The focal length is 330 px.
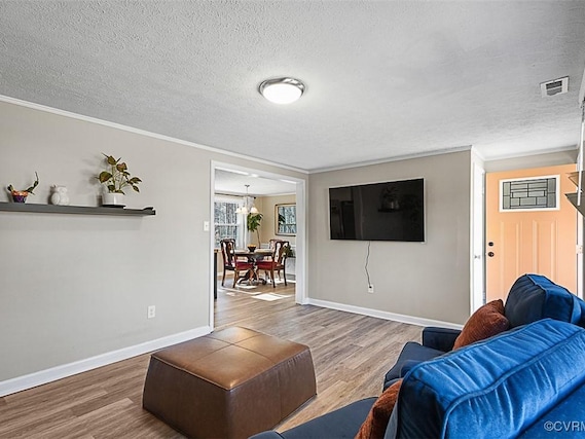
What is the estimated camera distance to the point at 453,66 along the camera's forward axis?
2.07 m

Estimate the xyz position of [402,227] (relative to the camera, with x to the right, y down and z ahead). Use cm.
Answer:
(149, 11, 458)

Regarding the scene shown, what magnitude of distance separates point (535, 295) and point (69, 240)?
10.7 ft

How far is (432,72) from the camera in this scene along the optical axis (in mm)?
2153

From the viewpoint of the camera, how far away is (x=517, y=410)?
0.65 m

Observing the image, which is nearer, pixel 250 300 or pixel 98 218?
pixel 98 218

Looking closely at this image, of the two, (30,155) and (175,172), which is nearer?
(30,155)

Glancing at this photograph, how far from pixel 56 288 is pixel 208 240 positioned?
5.32 feet

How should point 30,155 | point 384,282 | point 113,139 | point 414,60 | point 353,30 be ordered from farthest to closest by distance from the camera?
point 384,282 > point 113,139 > point 30,155 > point 414,60 > point 353,30

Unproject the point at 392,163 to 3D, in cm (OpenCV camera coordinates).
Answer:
(140, -78, 475)

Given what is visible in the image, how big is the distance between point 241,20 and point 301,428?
1.87 metres

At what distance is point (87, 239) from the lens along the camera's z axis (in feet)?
9.56

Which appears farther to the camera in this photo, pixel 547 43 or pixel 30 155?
pixel 30 155

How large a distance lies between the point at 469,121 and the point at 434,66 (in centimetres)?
133

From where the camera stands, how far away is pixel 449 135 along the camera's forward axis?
3.58 meters

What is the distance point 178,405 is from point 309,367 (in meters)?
0.92

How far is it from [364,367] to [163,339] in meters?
2.06

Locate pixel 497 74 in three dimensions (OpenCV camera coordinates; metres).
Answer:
(1.32, -0.94, 2.21)

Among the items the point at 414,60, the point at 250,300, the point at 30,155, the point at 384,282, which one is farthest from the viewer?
the point at 250,300

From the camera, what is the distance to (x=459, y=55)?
1.94m

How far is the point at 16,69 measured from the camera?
2053mm

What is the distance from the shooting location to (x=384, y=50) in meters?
1.88

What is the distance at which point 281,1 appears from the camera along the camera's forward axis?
1.47 m
